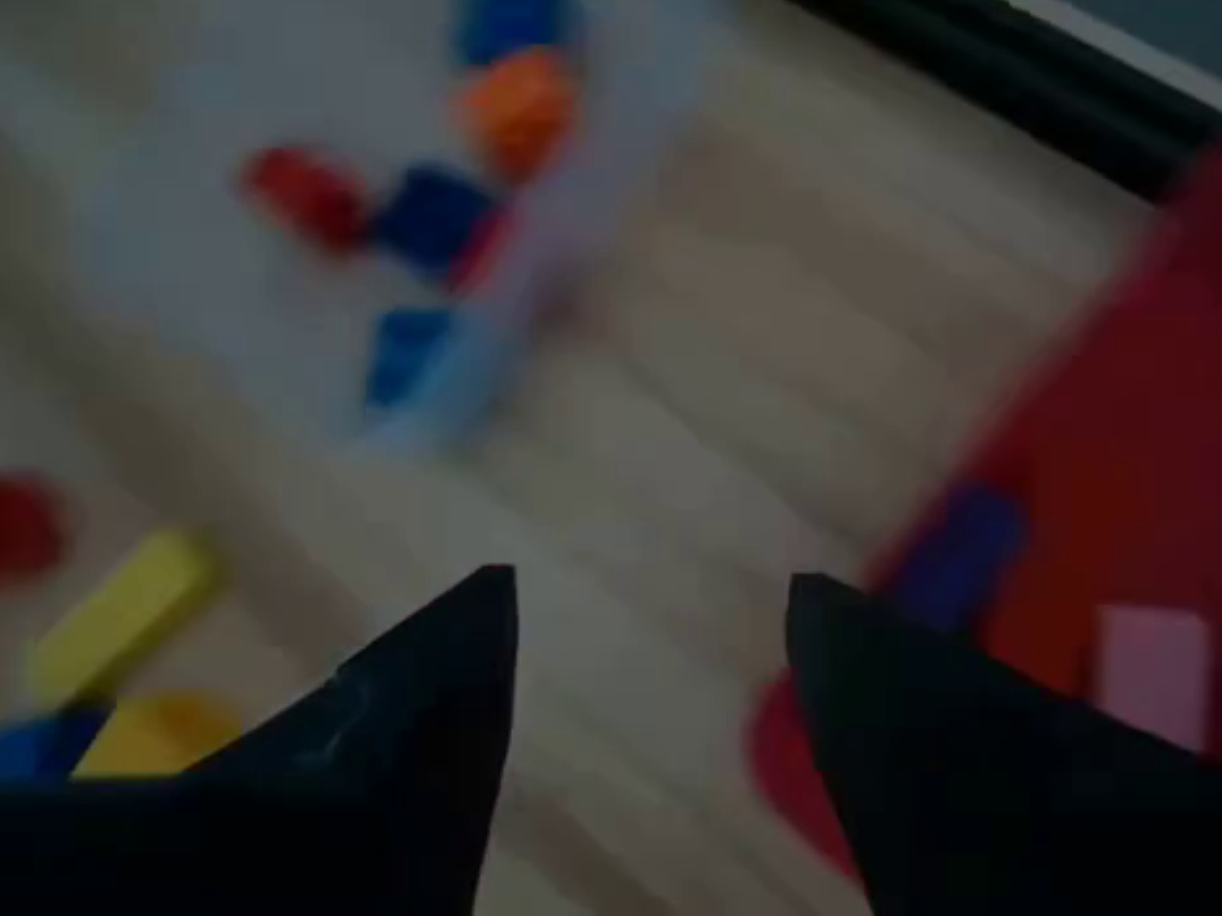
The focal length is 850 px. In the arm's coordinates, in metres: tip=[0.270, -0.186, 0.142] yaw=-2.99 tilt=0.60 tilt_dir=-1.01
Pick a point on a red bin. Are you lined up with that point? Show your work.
Red bin: pixel (1197, 502)
Where the gripper would land if lowered straight down: (747, 603)
Gap right in the picture ≈ 0.120 m
Gap up in the picture ≈ 0.026 m
Picture right, in the arm's axes = (cos(yaw), sin(yaw)) = (cos(-2.99), sin(-2.99)) = (-0.989, -0.151)
Picture up, in the arm's axes = (-sin(yaw), cos(yaw)) = (0.151, -0.989)
Move = gap right × picture right + gap up × picture up = 0.120 × (-0.989, -0.151) + 0.026 × (0.151, -0.989) = (-0.115, -0.044) m
Target = tip + move = (0.270, -0.186) + (-0.115, -0.044) = (0.155, -0.230) m
Length of the move = √((-0.115)² + (-0.044)²) = 0.123 m
Lined up (within 0.02 m)? 0.123 ≥ 0.02, so no
